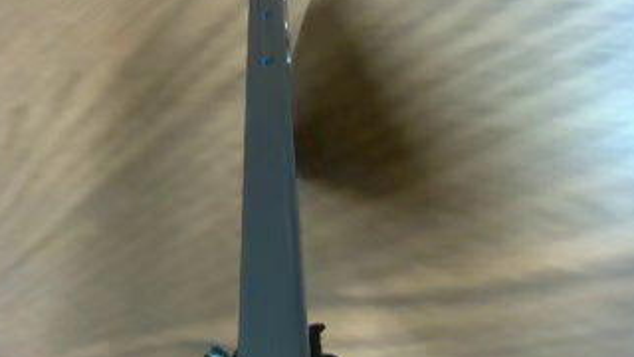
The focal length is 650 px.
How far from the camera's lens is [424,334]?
186mm

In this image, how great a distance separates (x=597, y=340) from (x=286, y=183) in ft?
0.339

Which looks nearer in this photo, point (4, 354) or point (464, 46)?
point (464, 46)

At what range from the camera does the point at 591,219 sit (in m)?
0.158

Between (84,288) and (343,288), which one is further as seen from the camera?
(84,288)

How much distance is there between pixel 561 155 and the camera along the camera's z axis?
0.530 ft

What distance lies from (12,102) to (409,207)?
225 millimetres

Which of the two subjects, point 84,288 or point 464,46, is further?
point 84,288

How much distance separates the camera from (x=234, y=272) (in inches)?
9.02

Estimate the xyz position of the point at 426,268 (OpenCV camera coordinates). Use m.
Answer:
(0.031, 0.025, 0.185)

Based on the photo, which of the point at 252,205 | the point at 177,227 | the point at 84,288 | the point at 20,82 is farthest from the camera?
the point at 20,82

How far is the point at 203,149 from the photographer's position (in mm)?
236

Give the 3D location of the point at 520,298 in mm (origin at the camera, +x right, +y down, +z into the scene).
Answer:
(52, 31, 170)

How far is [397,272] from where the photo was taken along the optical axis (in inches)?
7.49

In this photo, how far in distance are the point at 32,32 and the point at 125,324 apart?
14.7 centimetres

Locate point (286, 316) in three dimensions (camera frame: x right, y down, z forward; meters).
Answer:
(-0.004, 0.017, 0.079)

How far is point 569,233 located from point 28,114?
0.832 ft

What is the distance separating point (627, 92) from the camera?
152 mm

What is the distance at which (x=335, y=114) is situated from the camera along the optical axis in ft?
0.658

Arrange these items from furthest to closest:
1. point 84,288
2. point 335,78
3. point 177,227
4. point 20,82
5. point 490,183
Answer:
point 20,82 > point 84,288 > point 177,227 > point 335,78 > point 490,183

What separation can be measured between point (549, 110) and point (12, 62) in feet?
0.863

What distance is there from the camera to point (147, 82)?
25.3cm

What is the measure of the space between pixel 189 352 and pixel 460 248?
0.120 metres
